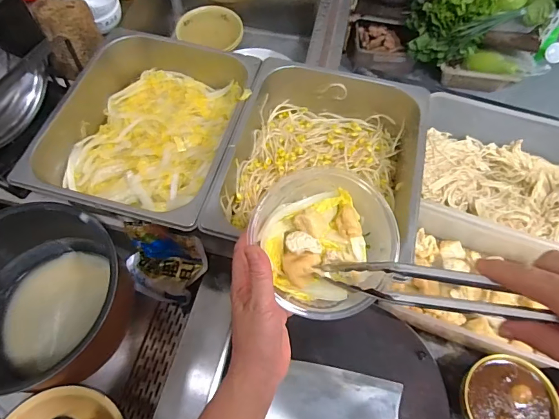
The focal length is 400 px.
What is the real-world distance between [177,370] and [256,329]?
23.3 centimetres

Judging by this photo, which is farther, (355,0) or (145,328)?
(355,0)

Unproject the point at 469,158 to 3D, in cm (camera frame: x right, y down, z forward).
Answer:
(32.1, -8.7, 68.3)

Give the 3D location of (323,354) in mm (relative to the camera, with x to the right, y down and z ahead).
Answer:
(55, 180, 492)

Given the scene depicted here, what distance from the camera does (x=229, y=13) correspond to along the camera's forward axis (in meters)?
1.062

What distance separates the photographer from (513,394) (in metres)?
0.487

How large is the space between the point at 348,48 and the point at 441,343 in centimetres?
169.4

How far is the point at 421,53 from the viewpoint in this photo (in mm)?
1694

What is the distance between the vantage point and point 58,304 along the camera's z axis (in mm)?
649

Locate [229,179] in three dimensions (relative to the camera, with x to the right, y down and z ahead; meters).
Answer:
(-0.070, -0.041, 0.543)

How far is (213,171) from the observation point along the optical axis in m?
0.534

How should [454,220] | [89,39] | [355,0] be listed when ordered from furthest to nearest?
[355,0] > [89,39] > [454,220]

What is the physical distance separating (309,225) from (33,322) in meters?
0.499

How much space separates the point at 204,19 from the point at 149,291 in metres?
0.773

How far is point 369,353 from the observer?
1.652 feet

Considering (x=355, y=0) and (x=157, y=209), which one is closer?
(x=157, y=209)

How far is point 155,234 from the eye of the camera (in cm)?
55.6

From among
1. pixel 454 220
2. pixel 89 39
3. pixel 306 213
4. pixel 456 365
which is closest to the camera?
pixel 306 213

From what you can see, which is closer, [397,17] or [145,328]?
[145,328]

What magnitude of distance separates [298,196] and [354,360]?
0.739 feet

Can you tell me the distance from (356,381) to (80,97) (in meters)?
0.572

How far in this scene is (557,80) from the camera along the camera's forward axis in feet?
6.807

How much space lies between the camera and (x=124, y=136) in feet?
2.090
